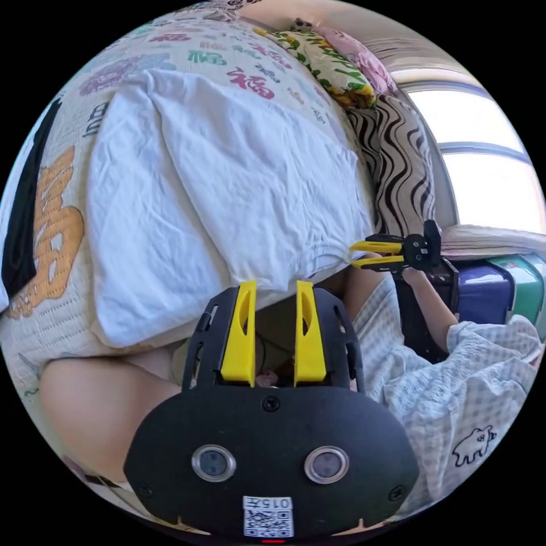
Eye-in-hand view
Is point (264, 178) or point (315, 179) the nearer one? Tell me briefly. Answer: Between point (264, 178) and point (315, 179), the one closer to the camera is point (264, 178).
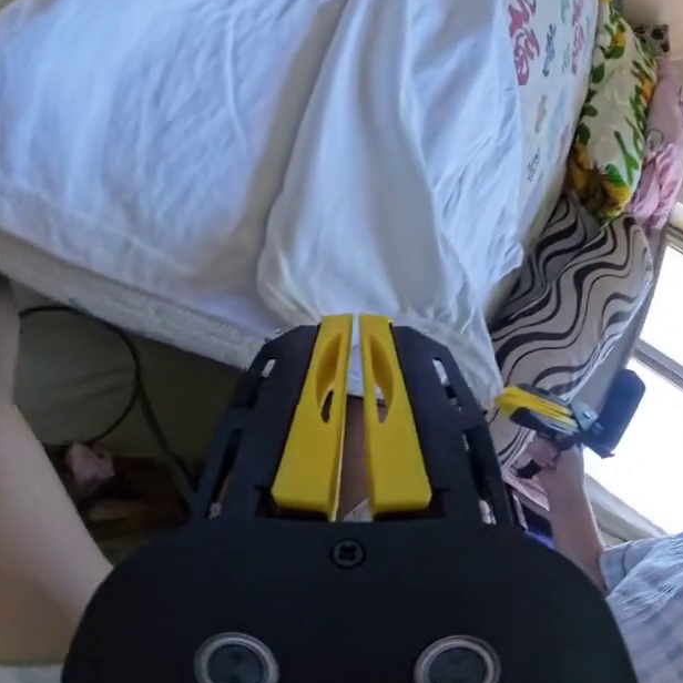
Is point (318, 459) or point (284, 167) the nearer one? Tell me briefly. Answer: Between point (318, 459) and point (284, 167), the one closer to the camera is point (318, 459).
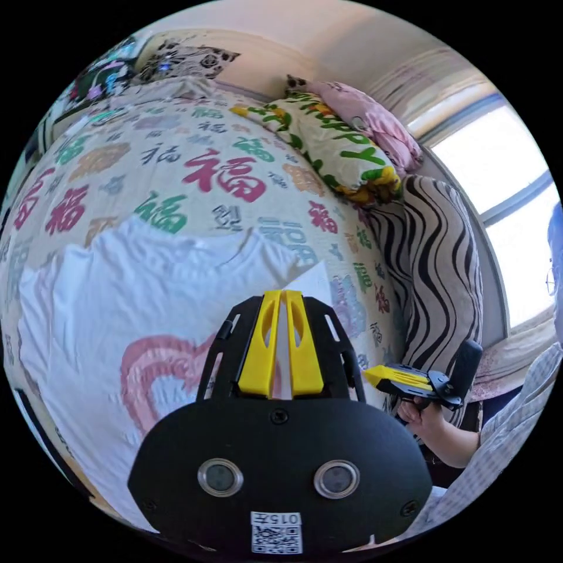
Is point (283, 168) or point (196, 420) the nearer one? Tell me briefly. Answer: Between point (283, 168) and point (196, 420), the one closer to the camera is point (196, 420).
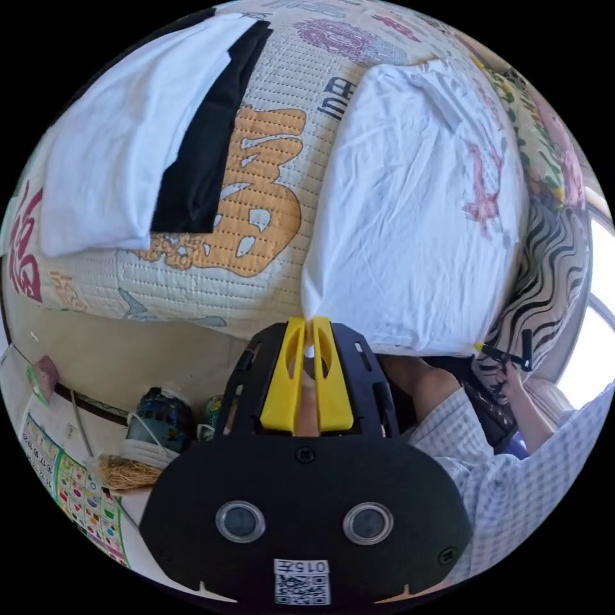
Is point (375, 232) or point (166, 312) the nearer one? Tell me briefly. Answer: Between point (375, 232) and point (166, 312), the one closer to the camera is point (166, 312).
